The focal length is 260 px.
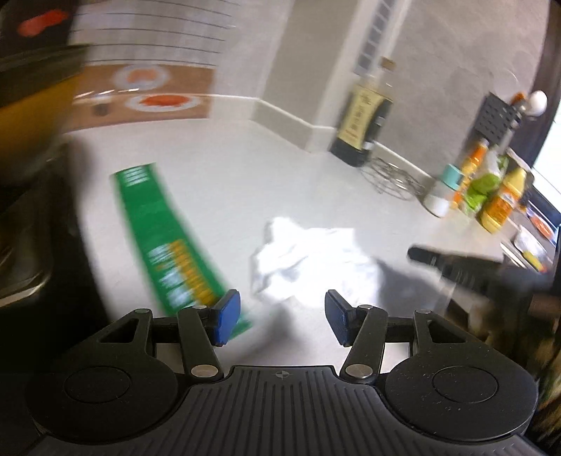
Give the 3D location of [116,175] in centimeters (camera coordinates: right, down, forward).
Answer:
(-19.6, -6.5, 26.2)

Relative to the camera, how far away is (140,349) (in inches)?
2.51

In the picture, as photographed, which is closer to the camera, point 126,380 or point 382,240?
point 126,380

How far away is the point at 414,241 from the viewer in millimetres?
394

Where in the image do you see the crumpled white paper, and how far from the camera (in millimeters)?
[309,261], 278 millimeters

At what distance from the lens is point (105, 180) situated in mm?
274

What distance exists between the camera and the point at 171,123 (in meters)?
0.472

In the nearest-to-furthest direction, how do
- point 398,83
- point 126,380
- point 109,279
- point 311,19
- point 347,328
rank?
1. point 126,380
2. point 347,328
3. point 109,279
4. point 311,19
5. point 398,83

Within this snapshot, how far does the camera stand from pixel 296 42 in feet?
1.638

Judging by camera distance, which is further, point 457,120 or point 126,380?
point 457,120

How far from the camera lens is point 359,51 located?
1.515ft

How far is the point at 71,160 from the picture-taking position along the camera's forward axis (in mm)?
278

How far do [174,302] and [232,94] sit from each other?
0.543 metres

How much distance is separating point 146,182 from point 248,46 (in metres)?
0.443

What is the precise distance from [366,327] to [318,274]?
184mm

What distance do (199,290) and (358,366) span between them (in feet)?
0.518

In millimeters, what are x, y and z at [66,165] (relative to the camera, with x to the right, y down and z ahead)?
(-299, -91, 264)

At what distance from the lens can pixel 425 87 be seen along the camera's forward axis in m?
0.501
